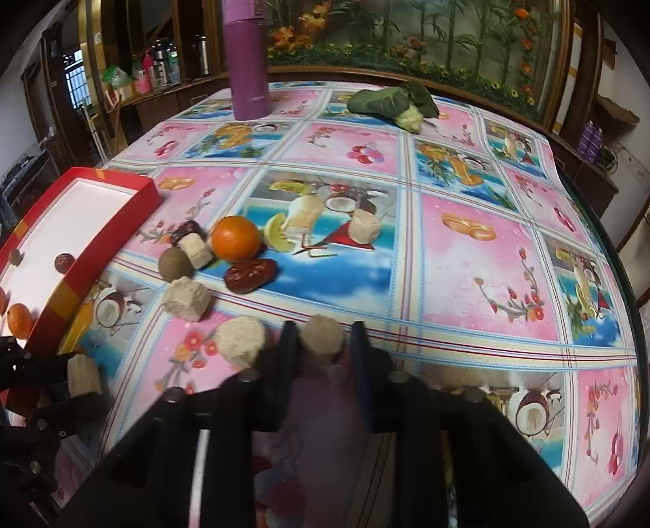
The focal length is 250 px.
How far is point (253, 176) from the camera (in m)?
0.22
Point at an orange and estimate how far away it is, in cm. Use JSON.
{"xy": [235, 239], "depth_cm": 14.1}
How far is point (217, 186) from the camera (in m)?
0.21
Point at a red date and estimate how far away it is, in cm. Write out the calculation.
Position in the image: (242, 277)
Opposite edges: (225, 282), (277, 269)
Span in pixels = sqrt((277 - 225)**2 + (282 - 269)**2) = 54 px
True span ~ 3.1 cm
Distance = focal length * true span / span in pixels = 250 * 3.1 / 54 = 14.4 cm
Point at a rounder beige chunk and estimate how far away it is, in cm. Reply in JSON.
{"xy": [240, 338], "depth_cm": 11.0}
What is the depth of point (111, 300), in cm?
13.5
